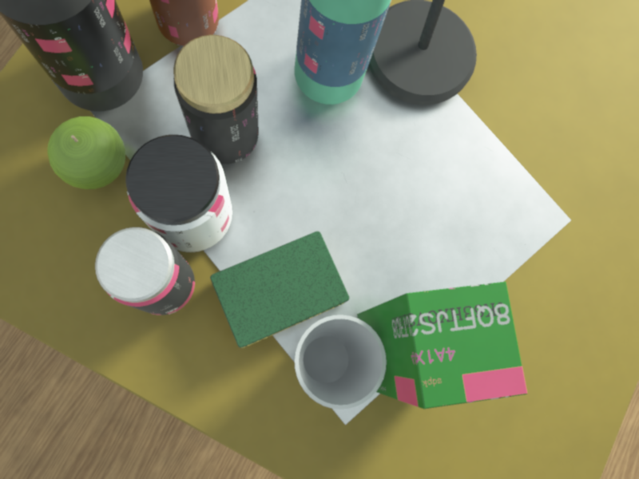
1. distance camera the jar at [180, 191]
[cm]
44.0cm.
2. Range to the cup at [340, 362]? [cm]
54.1cm.
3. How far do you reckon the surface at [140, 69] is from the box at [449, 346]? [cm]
42.5cm.
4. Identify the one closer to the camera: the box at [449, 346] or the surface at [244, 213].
The box at [449, 346].
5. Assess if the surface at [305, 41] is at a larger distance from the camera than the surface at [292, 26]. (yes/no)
No.
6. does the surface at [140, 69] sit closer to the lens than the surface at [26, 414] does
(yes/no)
Yes.
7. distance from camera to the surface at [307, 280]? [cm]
52.2cm.
